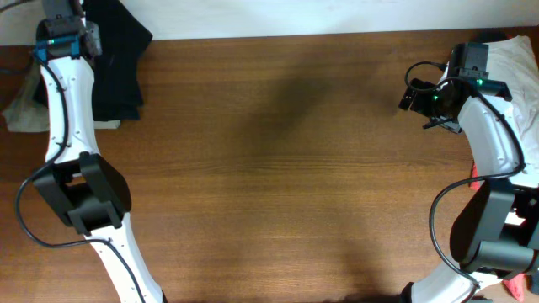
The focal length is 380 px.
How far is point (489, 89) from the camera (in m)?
0.605
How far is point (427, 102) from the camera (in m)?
0.791
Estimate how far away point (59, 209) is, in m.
0.546
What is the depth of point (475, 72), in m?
0.666
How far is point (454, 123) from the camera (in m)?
0.791
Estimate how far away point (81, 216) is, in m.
0.566
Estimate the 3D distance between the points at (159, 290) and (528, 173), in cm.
61.0
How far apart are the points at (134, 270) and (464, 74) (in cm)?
65.0
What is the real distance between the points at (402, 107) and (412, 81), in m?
0.058
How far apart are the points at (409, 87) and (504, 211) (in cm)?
40.7
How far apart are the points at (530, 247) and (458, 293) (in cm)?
15.0
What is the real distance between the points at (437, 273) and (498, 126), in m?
0.249
